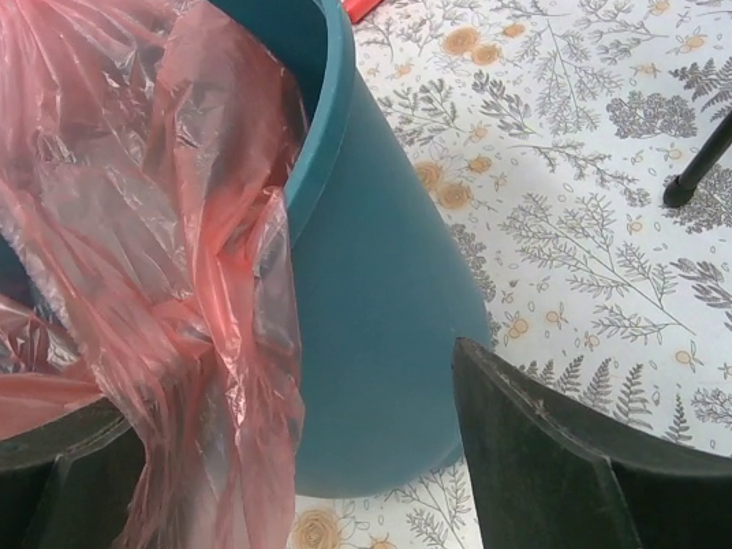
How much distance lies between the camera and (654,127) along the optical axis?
17.91 inches

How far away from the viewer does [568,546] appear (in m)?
0.075

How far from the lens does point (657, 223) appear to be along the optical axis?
41.7cm

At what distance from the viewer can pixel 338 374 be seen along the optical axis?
0.783ft

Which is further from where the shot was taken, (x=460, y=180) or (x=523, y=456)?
(x=460, y=180)

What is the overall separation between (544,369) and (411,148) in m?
0.258

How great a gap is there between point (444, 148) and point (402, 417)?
31.5cm

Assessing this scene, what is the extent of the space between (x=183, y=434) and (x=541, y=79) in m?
0.510

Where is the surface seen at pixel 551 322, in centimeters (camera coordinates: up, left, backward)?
(-3.7, -13.9, -41.0)

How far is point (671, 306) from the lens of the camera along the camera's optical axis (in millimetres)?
385

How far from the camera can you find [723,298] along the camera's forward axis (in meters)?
0.375

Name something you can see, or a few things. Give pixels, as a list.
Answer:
- bag (137, 221)

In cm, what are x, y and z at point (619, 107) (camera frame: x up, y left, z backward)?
(14.6, -22.1, -47.7)

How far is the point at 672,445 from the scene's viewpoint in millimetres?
80

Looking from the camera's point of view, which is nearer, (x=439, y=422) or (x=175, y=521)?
(x=175, y=521)

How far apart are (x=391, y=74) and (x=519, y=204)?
23.7 centimetres

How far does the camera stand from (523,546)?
0.305 ft

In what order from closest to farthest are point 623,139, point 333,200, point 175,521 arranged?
point 175,521 < point 333,200 < point 623,139
